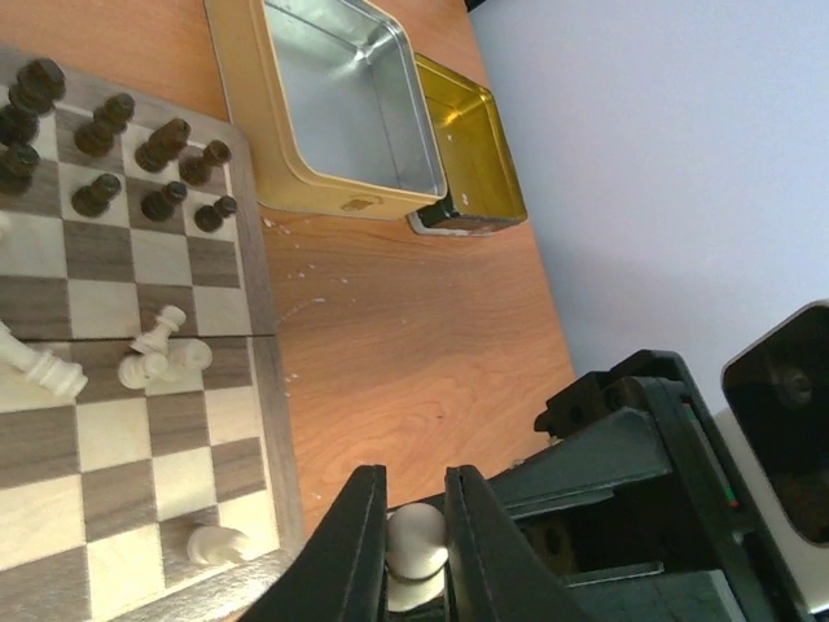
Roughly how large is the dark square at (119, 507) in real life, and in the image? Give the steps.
Actual span ≈ 2.9 cm
Opposite edges: (111, 466), (124, 530)
Span in the image = sqrt((124 - 111)^2 + (530 - 466)^2) = 65 px
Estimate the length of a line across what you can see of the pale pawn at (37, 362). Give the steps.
Actual span ≈ 1.2 cm
Opposite edges: (28, 380), (43, 352)
Span in the image = sqrt((43 - 28)^2 + (380 - 352)^2) = 32 px
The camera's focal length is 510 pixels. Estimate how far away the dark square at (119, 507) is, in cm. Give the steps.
Depth = focal length * actual span / span in the image = 510 * 2.9 / 65 = 22.8 cm
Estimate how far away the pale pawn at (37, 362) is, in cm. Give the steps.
Depth = focal length * actual span / span in the image = 510 * 1.2 / 32 = 19.1 cm
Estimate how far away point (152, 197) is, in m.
0.26
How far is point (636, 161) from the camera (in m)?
0.72
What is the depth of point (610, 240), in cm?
75.4
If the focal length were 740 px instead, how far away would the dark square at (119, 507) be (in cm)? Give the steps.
Depth = focal length * actual span / span in the image = 740 * 2.9 / 65 = 33.0 cm
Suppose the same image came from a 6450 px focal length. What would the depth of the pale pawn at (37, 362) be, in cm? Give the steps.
Depth = focal length * actual span / span in the image = 6450 * 1.2 / 32 = 241.9 cm
